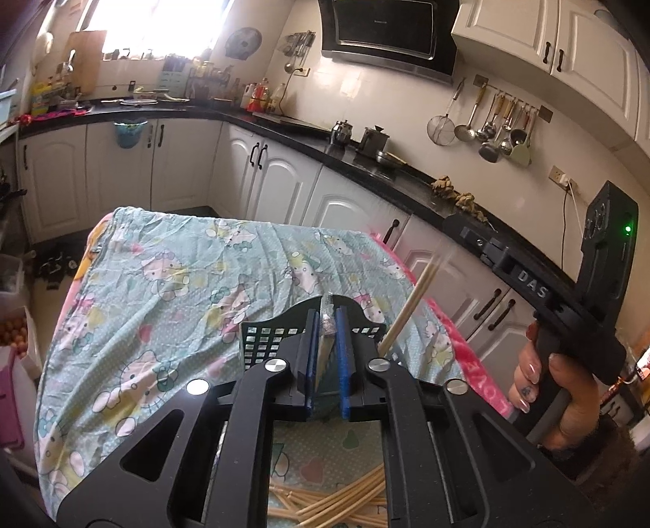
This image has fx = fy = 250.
- Of the spot at pixel 404,226 and the spot at pixel 294,167, which lies nearer to the camera?
- Between the spot at pixel 404,226 and the spot at pixel 294,167, the one that comes first in depth is the spot at pixel 404,226.
- Depth-wise, the spot at pixel 506,432 or the spot at pixel 400,101: which comes first?
- Looking at the spot at pixel 506,432 and the spot at pixel 400,101, what sits nearer the lens is the spot at pixel 506,432.
- Can you see a cloth-covered table?
- Yep.
